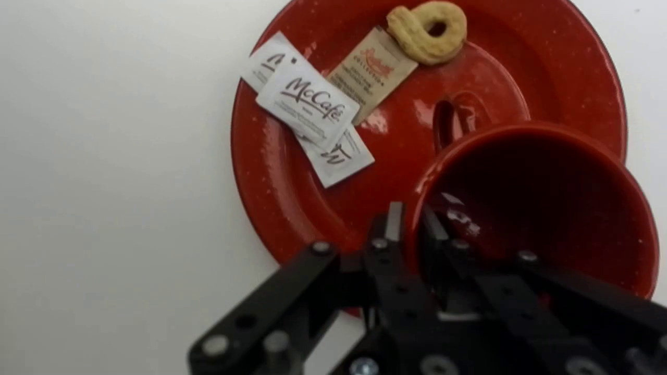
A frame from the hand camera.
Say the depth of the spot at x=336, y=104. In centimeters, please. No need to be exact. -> It's roughly 27 cm from the lens.
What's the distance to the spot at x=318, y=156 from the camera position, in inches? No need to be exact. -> Roughly 11 in.
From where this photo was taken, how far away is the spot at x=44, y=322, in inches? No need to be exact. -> Around 11 in.
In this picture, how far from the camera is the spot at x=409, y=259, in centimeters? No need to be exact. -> The spot at x=409, y=259 sits about 12 cm away.
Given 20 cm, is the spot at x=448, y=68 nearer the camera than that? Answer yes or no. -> no
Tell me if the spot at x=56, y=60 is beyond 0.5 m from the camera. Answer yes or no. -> no
